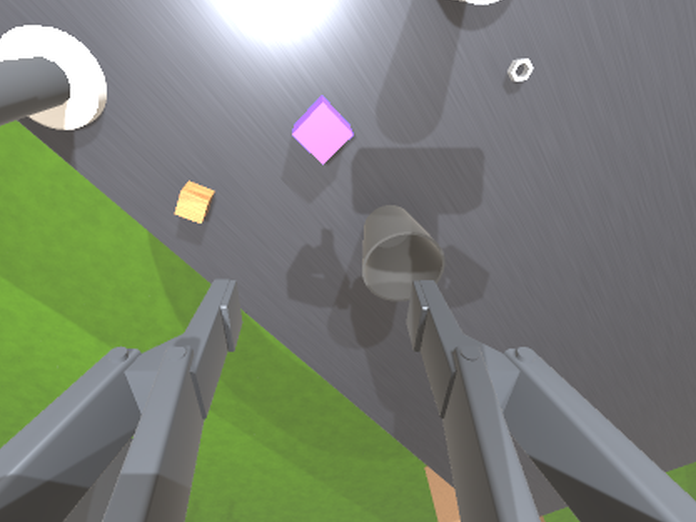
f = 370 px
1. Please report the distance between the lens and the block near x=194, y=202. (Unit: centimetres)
It's 40.6 cm away.
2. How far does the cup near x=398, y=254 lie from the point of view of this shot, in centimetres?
It's 47.6 cm away.
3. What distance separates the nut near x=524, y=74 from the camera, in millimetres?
I'd estimate 387 mm.
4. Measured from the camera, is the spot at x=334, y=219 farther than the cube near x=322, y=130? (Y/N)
Y
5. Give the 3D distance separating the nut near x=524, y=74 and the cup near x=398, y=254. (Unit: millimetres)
235 mm
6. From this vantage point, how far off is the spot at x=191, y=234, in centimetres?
I'd estimate 46.0 cm.
